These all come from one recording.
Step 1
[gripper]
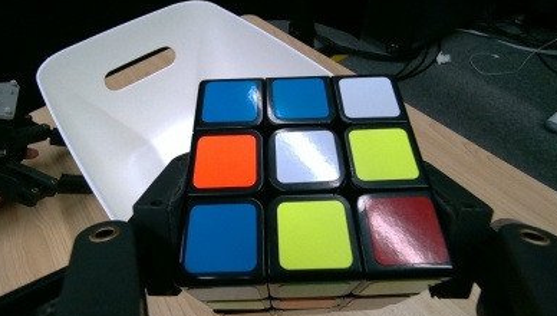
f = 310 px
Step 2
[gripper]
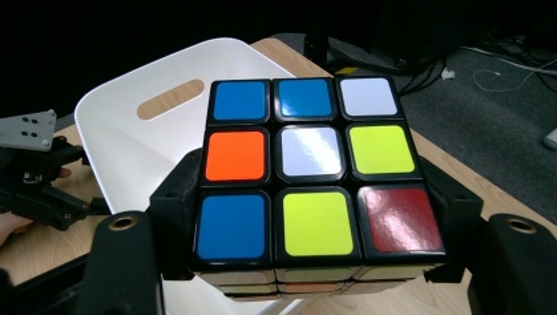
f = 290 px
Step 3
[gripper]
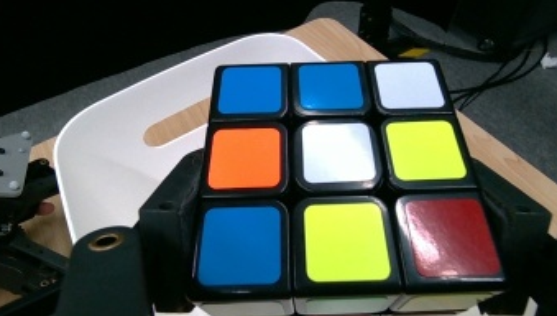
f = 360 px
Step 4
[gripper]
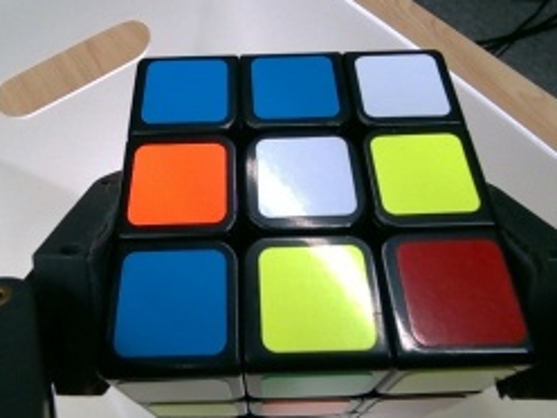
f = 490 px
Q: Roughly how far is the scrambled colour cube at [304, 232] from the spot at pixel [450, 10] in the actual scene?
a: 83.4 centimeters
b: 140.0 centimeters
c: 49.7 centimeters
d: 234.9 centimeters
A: b
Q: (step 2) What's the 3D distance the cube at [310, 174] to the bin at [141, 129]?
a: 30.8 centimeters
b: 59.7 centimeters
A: a
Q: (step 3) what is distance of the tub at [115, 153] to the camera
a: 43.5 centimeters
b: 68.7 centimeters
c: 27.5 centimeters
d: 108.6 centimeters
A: c
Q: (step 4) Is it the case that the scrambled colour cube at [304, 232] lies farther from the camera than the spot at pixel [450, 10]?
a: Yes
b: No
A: b
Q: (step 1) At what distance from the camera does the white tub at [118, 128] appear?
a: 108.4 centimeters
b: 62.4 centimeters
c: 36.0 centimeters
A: c
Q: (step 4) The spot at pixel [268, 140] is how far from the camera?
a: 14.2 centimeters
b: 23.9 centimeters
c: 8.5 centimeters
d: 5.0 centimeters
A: c
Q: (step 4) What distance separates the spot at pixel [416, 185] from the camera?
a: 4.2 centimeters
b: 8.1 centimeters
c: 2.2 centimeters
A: b
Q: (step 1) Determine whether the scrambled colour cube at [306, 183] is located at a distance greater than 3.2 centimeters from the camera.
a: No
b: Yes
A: b
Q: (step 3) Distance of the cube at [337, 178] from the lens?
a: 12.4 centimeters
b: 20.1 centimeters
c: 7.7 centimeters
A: c
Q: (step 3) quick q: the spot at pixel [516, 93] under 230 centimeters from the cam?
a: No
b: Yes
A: b
